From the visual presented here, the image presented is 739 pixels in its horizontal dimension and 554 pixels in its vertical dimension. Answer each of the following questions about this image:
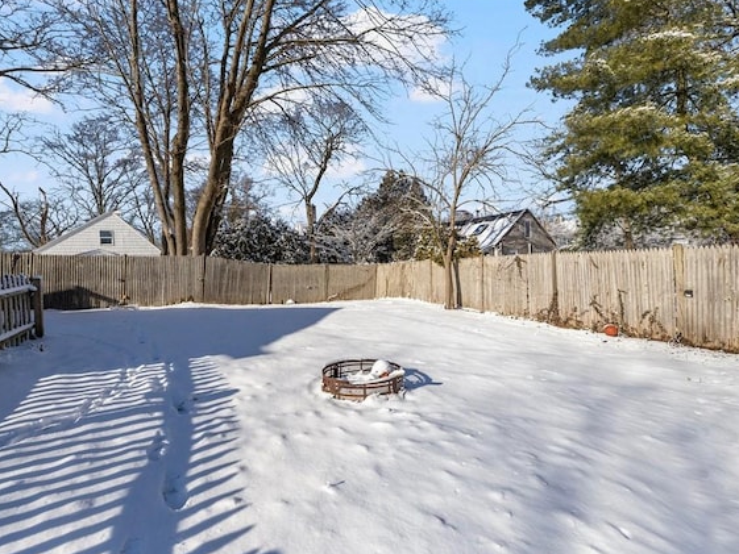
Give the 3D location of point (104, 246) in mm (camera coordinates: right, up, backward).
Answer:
(-13691, 1562, -24816)

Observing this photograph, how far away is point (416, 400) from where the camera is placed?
459cm

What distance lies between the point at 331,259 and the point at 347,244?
1.54 m

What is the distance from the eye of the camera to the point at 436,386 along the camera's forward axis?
203 inches

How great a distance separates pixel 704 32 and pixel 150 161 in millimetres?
15576

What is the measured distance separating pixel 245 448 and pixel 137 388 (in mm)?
1887

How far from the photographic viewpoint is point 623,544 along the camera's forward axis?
255 cm

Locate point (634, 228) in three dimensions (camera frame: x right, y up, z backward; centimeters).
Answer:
(709, 130, -1258)

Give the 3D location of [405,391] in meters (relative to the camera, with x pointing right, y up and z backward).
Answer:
(0.36, -1.17, -4.82)

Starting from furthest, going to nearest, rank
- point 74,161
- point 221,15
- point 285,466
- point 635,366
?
point 74,161, point 221,15, point 635,366, point 285,466

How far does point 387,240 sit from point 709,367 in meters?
21.1

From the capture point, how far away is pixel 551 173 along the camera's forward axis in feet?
43.6

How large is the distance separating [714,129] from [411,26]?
7.65 metres

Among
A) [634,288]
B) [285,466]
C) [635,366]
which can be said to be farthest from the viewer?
[634,288]

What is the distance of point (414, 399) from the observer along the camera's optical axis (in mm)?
4623

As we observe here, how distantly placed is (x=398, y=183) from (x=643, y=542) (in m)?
25.1

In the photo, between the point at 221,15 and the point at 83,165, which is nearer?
the point at 221,15

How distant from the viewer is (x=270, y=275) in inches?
686

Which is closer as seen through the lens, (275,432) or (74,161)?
(275,432)

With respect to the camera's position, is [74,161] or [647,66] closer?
[647,66]

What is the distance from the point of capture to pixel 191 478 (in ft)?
9.77

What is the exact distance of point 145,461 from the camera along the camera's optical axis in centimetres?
317

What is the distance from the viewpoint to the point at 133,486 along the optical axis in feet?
9.36
